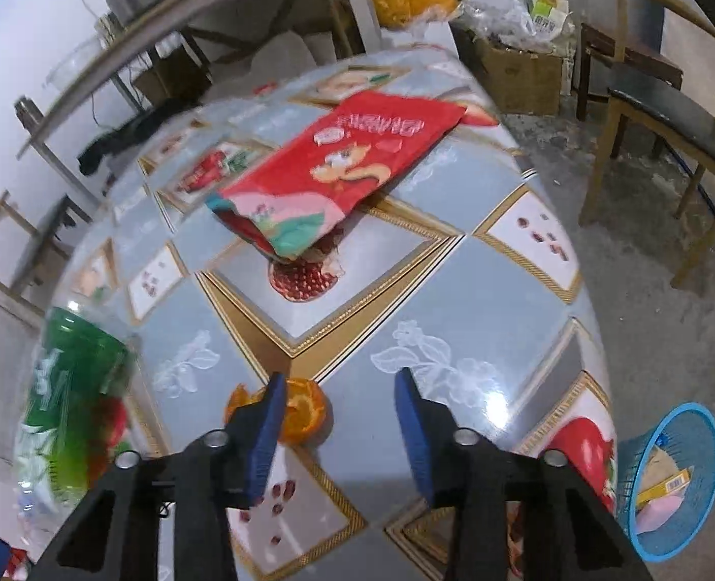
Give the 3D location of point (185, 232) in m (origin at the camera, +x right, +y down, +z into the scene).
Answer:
(-0.156, -0.055, 0.251)

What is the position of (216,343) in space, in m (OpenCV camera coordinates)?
(-0.087, 0.032, 0.177)

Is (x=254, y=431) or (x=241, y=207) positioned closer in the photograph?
(x=254, y=431)

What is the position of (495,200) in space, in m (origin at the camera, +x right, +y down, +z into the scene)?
(0.087, -0.057, 0.178)

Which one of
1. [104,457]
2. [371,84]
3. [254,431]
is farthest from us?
[371,84]

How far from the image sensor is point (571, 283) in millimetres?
142

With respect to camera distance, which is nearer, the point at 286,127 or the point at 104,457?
the point at 104,457

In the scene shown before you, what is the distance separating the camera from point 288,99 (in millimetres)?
367

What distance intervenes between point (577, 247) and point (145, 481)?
0.884m

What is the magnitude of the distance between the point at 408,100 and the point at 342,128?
73 mm

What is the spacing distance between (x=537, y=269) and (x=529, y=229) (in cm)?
2.8

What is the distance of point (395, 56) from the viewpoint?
374mm

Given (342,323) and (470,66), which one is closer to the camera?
(342,323)

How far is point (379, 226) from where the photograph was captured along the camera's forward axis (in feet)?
0.631

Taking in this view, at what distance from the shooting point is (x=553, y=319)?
13.1 cm

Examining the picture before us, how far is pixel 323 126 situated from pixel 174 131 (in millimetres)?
385

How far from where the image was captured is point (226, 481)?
0.198 ft

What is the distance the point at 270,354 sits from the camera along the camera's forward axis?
0.540ft

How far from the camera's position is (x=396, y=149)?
0.222 m

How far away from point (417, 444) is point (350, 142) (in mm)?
233

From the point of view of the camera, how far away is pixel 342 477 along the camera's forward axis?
4.78 inches

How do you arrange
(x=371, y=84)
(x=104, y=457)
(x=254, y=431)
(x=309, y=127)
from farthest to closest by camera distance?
1. (x=371, y=84)
2. (x=309, y=127)
3. (x=104, y=457)
4. (x=254, y=431)

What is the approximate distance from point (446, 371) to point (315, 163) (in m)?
0.188
